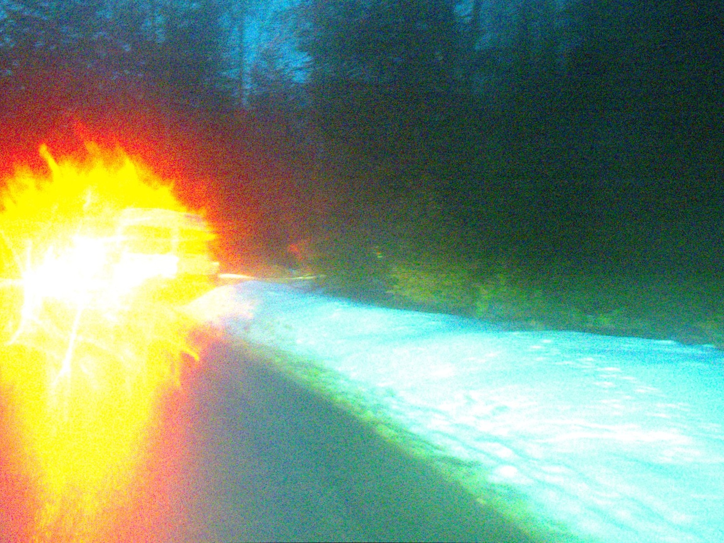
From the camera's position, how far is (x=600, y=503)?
8.93m

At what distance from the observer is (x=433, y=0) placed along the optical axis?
112ft

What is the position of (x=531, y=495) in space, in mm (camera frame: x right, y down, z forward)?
(1011, 1322, 9234)

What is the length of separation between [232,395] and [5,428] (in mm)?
3303

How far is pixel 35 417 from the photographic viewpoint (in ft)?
44.2

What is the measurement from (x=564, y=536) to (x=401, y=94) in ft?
83.6

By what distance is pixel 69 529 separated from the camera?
26.7 ft

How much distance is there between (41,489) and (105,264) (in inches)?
651

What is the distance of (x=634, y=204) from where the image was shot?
19585 mm

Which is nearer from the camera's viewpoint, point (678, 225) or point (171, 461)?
point (171, 461)

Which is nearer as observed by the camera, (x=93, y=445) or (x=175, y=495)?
(x=175, y=495)

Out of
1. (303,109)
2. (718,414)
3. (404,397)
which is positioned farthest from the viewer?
(303,109)

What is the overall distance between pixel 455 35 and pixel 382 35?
182cm

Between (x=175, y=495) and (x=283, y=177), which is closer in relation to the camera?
(x=175, y=495)

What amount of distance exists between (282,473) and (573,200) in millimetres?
12476

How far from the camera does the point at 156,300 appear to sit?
26004 millimetres

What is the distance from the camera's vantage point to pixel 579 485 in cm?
941

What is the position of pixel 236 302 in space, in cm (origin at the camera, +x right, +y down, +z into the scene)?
(-274, 66, 3388)

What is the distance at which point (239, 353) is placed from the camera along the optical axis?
21534 millimetres

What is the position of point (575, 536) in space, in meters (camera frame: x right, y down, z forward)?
(1.11, 1.37, 8.05)

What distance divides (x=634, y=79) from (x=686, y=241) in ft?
7.15

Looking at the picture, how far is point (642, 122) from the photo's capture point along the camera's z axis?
70.1 feet

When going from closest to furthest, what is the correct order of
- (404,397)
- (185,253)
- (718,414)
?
(718,414) < (404,397) < (185,253)
